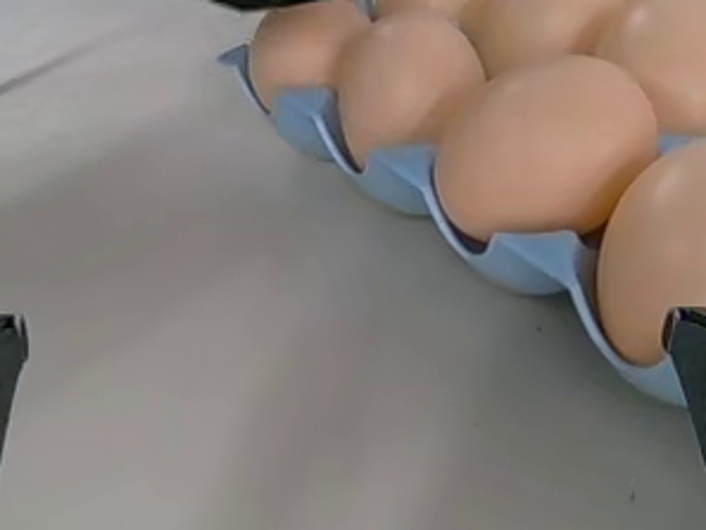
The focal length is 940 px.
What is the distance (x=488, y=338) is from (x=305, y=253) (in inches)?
2.40

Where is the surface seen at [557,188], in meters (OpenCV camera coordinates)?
(0.045, -0.017, 0.209)

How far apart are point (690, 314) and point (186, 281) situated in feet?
0.575

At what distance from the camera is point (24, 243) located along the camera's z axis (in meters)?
0.282

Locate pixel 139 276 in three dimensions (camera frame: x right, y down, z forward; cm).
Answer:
(-6.1, 0.3, 26.4)

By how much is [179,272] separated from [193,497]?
8.0 cm

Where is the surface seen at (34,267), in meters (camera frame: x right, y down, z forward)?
(-0.095, 0.001, 0.273)

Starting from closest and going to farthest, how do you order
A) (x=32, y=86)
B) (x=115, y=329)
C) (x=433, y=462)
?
(x=433, y=462) < (x=115, y=329) < (x=32, y=86)

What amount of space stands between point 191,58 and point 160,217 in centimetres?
10.6

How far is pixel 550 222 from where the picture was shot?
211 mm

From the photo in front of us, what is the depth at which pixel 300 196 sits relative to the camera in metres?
0.287

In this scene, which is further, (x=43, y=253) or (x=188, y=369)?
(x=43, y=253)

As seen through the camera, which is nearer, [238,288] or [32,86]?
[238,288]

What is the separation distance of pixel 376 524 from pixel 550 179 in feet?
0.273

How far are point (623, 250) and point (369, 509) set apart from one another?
0.075 m

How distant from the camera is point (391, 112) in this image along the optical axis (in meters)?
0.245

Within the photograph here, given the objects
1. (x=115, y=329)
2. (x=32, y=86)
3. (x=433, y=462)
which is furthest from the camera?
(x=32, y=86)

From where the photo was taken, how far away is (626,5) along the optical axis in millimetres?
272

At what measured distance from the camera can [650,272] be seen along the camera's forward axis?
0.187m

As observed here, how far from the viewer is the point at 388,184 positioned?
246 millimetres

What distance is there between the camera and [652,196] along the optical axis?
0.193m

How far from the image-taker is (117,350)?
24.1 cm

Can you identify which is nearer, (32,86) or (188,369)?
(188,369)
